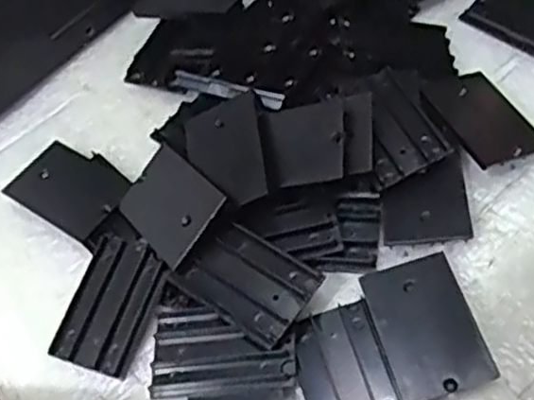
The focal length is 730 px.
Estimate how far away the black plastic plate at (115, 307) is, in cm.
29.6
